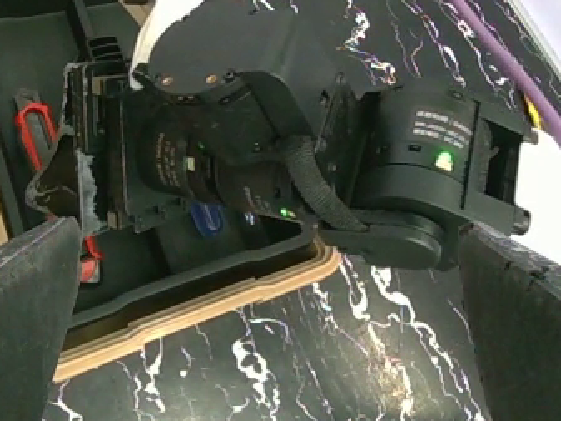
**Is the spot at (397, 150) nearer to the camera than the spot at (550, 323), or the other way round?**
The spot at (550, 323).

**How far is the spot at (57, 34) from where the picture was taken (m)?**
0.526 m.

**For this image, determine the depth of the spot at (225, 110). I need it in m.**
0.271 m.

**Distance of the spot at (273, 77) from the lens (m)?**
0.252 m.

